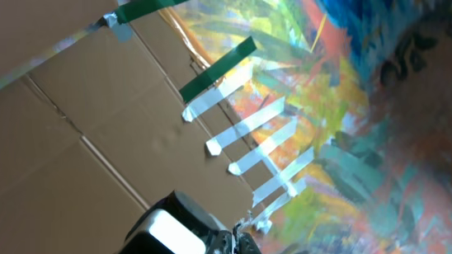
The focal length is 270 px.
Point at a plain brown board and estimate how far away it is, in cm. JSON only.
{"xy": [61, 218], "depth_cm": 78.3}
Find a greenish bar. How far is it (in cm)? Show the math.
Pixel: (191, 90)
Edge pixels: (182, 97), (253, 41)
Size in pixels = sqrt((253 - 182)**2 + (97 - 41)**2) = 90 px
Actual size ~ 32.0 cm
Distance = focal length * actual size / size in pixels = 270 * 32.0 / 90 = 96.0 cm
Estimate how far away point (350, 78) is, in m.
1.099
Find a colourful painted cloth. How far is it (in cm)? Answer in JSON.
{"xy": [380, 66], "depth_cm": 114.7}
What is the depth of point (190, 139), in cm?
88.6
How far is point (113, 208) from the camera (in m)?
0.827
